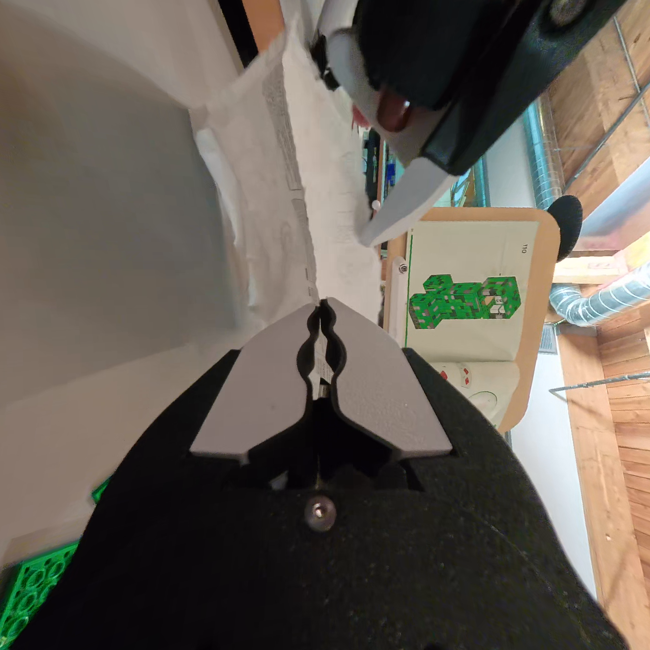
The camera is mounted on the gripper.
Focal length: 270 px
In the real scene, pixel (4, 455) and pixel (181, 376) are separated by 0.099 metres, point to point.
The camera depth at pixel (163, 56) is 0.174 metres.
The direct distance between pixel (566, 475) and pixel (189, 220) works out to 4.415 metres.
